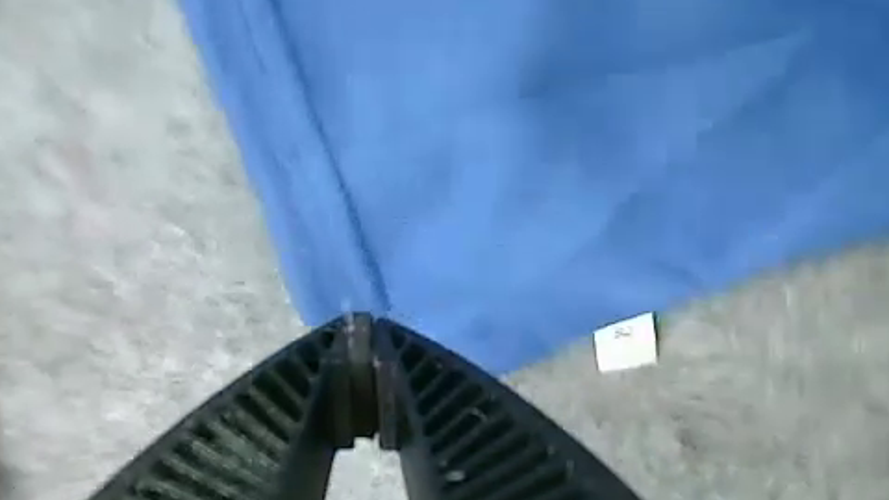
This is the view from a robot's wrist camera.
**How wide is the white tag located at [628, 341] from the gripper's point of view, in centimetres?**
1.5 centimetres

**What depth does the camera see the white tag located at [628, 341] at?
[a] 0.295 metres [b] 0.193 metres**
b

